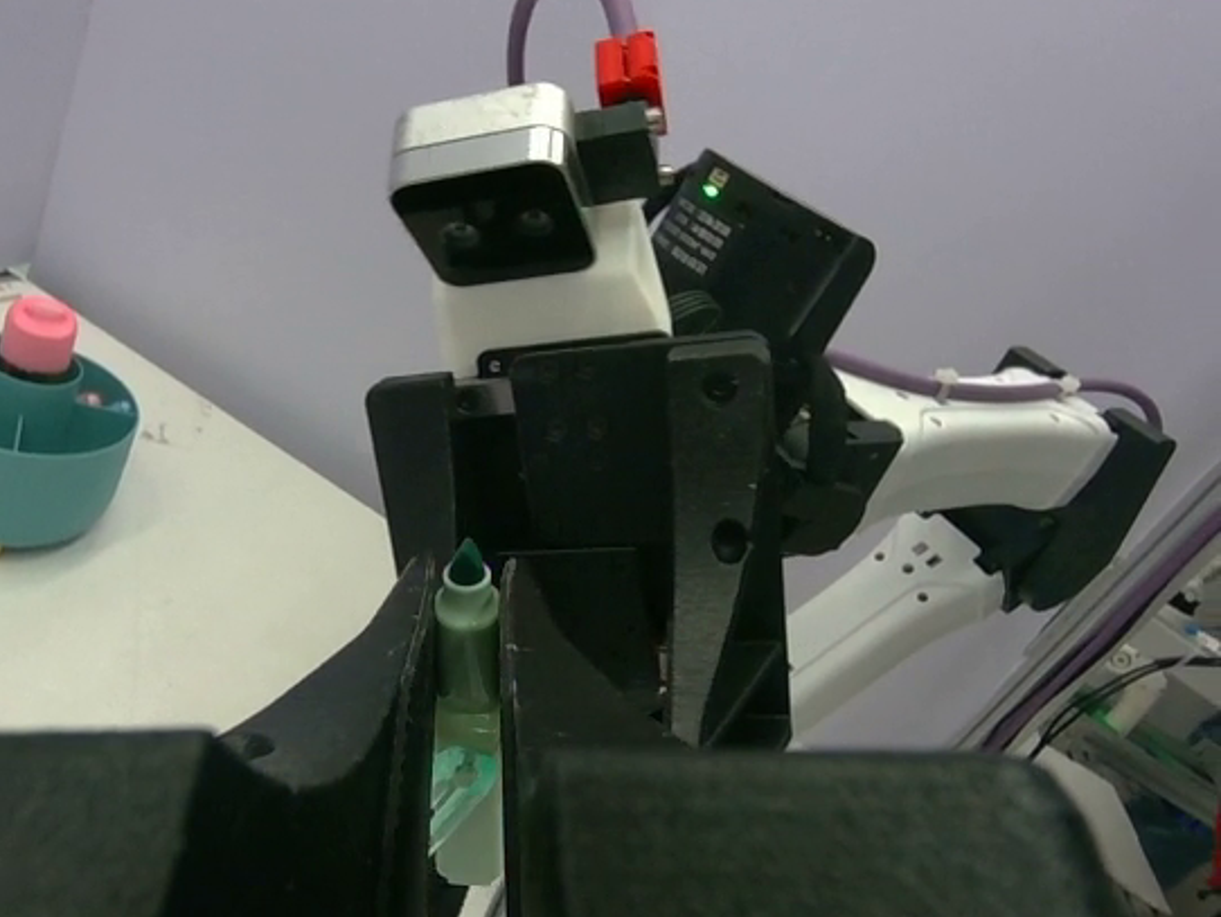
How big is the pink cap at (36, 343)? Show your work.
Actual size ~ 4.9 cm
Endpoints: (30, 372), (47, 298)
Size in pixels = sqrt((47 - 30)**2 + (372 - 298)**2) = 76 px
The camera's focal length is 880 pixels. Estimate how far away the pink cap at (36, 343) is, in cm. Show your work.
Depth = focal length * actual size / size in pixels = 880 * 4.9 / 76 = 56.7 cm
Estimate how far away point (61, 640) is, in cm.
55.2
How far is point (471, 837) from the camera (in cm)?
14.7
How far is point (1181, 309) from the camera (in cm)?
61.7
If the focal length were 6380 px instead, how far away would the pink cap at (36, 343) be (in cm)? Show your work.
Depth = focal length * actual size / size in pixels = 6380 * 4.9 / 76 = 411.3 cm
